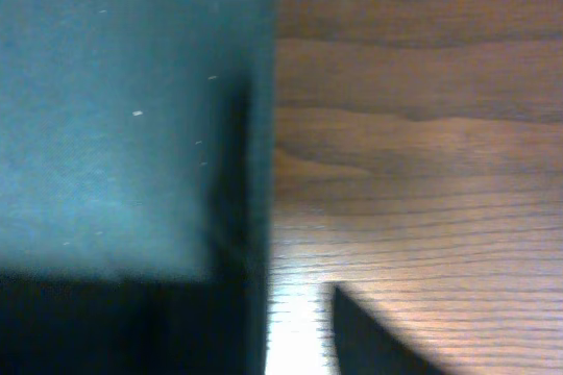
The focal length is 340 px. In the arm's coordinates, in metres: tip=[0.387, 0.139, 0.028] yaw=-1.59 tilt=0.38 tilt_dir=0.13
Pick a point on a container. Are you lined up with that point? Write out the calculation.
Container: at (64, 135)
Where the gripper would land: (243, 272)
Error right in the picture ≈ -0.071 m
Error up in the picture ≈ 0.052 m
Picture right, in the arm's axes = (cos(yaw), sin(yaw)) = (cos(-1.59), sin(-1.59)) = (-0.019, -1.000)
Picture up, in the arm's axes = (-sin(yaw), cos(yaw)) = (1.000, -0.019)
Move = error right × picture right + error up × picture up = -0.071 × (-0.019, -1.000) + 0.052 × (1.000, -0.019) = (0.053, 0.070) m
Goal = tip + move = (0.387, 0.139) + (0.053, 0.070) = (0.440, 0.209) m
Length of the move = √(0.053² + 0.070²) = 0.088 m
Lined up (within 0.02 m)? 0.088 ≥ 0.02, so no
